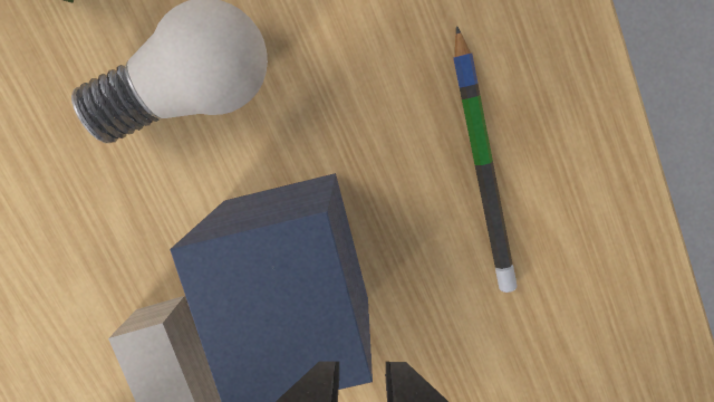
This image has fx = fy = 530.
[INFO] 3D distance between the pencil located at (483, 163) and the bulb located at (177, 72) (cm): 13.2
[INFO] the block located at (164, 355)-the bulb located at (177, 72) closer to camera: bulb
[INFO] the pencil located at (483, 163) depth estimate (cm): 23.5
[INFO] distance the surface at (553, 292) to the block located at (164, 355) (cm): 18.2
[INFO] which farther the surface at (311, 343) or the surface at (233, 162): surface at (233, 162)
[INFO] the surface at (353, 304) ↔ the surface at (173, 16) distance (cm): 12.2
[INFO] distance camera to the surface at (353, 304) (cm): 18.2
